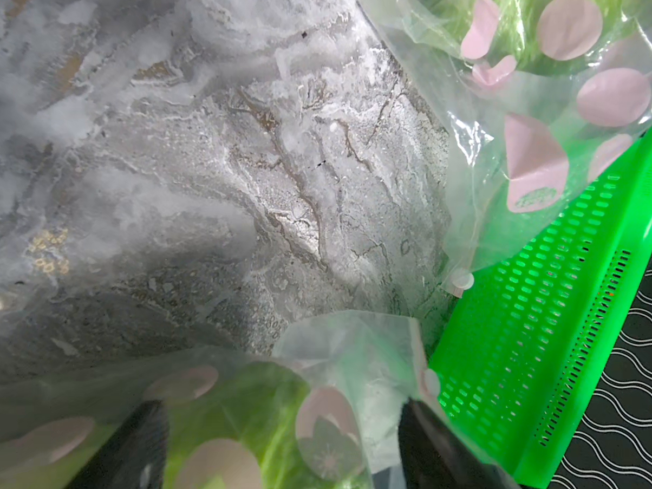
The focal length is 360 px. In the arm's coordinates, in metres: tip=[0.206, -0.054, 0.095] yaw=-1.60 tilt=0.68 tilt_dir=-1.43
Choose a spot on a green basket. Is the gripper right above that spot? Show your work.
Green basket: at (529, 336)
Going straight down, the gripper lands at: (162, 283)
Error right in the picture ≈ 0.252 m
Error up in the picture ≈ -0.102 m
Picture right, in the arm's axes = (cos(yaw), sin(yaw)) = (cos(-1.60), sin(-1.60)) = (-0.029, -1.000)
Picture up, in the arm's axes = (-sin(yaw), cos(yaw)) = (1.000, -0.029)
Move = error right · picture right + error up · picture up = 0.252 · (-0.029, -1.000) + (-0.102) · (1.000, -0.029) = (-0.109, -0.249) m
New position = tip + move = (0.206, -0.054) + (-0.109, -0.249) = (0.097, -0.303) m
Distance to move = √((-0.109)² + (-0.249)²) = 0.272 m
Lined up (within 0.02 m)? 0.272 ≥ 0.02, so no
